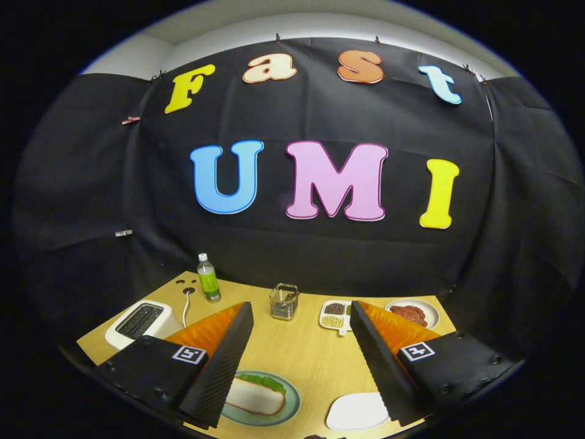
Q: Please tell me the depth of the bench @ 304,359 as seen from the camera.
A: Close to 15.2 inches.
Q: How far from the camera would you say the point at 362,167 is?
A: 24.5 inches, roughly.
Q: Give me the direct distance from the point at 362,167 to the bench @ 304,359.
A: They're about 27.0 inches apart.
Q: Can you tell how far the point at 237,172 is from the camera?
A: About 28.3 inches.
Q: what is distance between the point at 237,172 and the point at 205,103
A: It comes to 17.3 inches.
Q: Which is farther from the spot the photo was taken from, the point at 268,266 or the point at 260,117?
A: It's the point at 268,266.
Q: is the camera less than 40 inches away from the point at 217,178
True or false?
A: true
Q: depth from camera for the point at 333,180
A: Looks like 25.7 inches.
